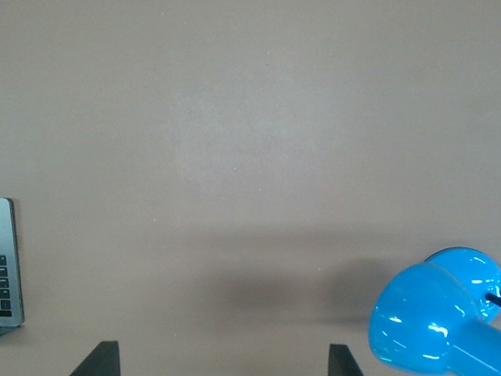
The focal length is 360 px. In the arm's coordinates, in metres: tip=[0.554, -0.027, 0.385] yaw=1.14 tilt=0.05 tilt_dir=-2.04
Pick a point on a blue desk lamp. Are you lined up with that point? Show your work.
Blue desk lamp: pixel (434, 313)
Going straight down, the gripper lands at: (255, 231)
Offset right in the image ≈ 0.169 m
Offset up in the image ≈ -0.041 m
Image right, in the arm's axes = (cos(yaw), sin(yaw)) = (cos(1.14), sin(1.14)) = (0.418, 0.909)
Image up, in the arm's axes = (-sin(yaw), cos(yaw)) = (-0.909, 0.418)
Move = offset right × image right + offset up × image up = 0.169 × (0.418, 0.909) + (-0.041) × (-0.909, 0.418) = (0.108, 0.136) m
New position = tip + move = (0.554, -0.027) + (0.108, 0.136) = (0.662, 0.109) m
Distance to move = √(0.108² + 0.136²) = 0.174 m
Lined up (within 0.02 m)? 0.174 ≥ 0.02, so no
